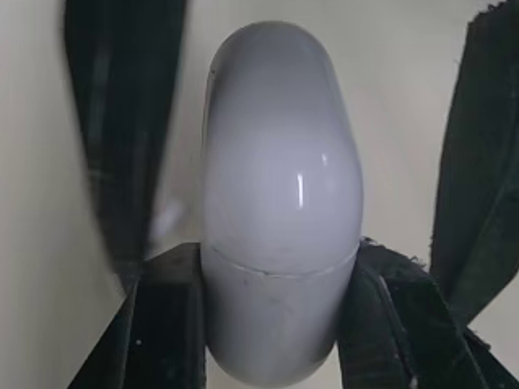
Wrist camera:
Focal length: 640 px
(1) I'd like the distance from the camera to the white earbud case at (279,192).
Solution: About 0.075 m
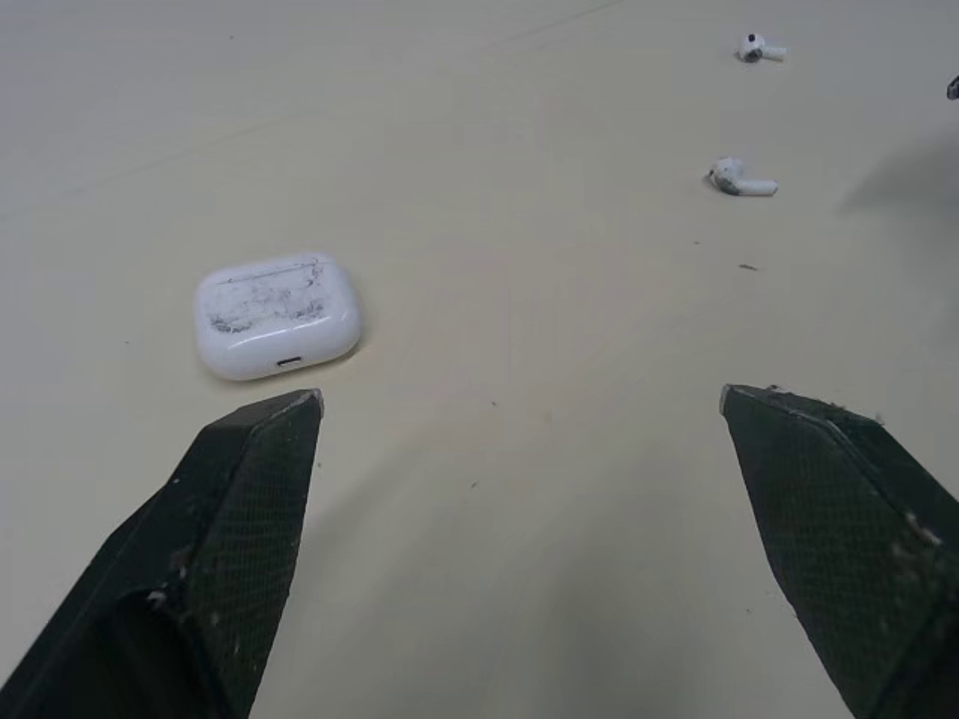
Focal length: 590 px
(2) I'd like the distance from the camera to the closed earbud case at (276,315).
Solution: About 0.191 m
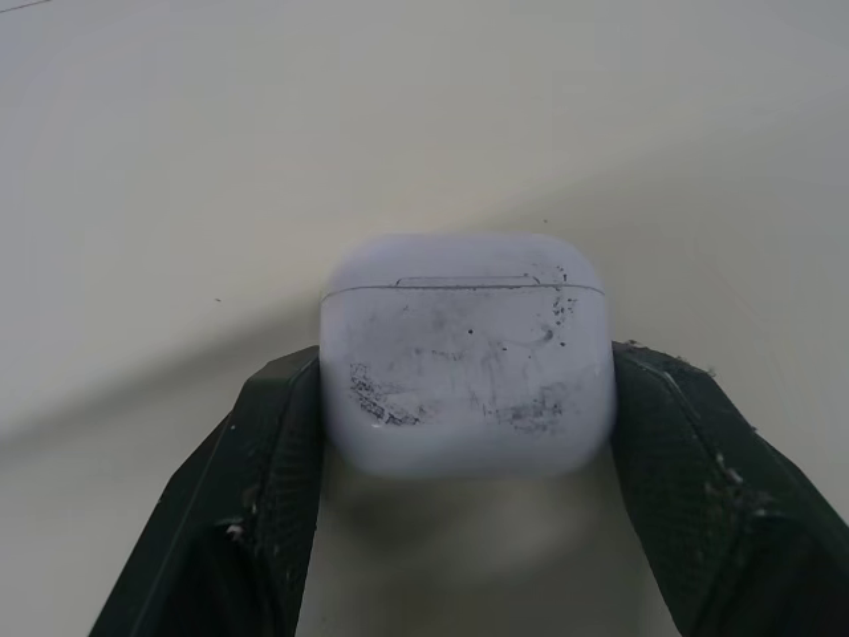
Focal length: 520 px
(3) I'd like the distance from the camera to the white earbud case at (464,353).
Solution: About 0.082 m
